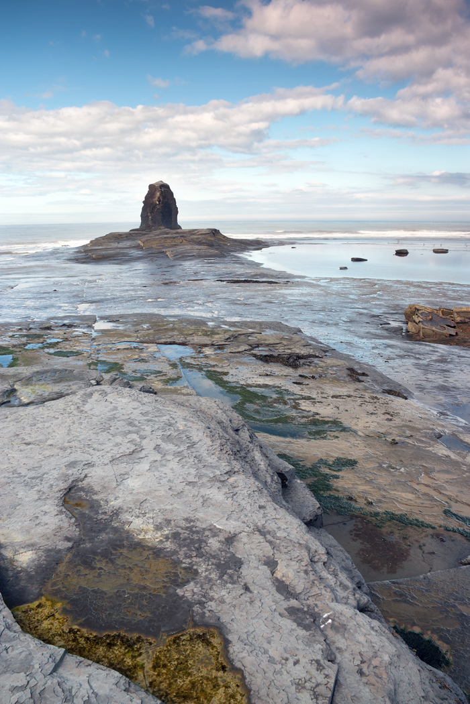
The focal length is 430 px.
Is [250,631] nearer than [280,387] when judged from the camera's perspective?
Yes

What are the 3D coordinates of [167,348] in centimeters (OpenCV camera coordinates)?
(-128, -7, 809)

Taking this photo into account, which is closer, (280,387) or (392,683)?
(392,683)

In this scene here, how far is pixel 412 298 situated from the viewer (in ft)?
49.0

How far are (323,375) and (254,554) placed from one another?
510 centimetres

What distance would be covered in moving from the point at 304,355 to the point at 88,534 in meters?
6.19

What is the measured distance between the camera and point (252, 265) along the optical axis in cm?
2625

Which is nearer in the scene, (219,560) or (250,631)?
(250,631)

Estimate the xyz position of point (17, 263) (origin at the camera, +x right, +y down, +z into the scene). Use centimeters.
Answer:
(-1513, -620, 2961)

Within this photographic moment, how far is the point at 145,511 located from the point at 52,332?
7884mm

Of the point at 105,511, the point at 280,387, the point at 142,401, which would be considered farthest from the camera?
the point at 280,387

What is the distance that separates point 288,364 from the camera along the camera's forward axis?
7352 millimetres

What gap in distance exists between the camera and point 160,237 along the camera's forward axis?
37844 millimetres

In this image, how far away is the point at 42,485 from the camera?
2.37 m

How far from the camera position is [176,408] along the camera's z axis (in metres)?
3.30

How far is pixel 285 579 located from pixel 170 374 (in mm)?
4808

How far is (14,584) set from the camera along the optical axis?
1.78 m

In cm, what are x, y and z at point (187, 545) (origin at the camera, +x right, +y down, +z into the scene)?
(-22, 90, 198)

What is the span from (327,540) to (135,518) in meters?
1.39

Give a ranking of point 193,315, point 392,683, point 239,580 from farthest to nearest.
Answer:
1. point 193,315
2. point 239,580
3. point 392,683

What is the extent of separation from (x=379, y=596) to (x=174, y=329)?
24.4ft

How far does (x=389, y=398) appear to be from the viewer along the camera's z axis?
5957mm

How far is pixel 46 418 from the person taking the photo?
3131mm
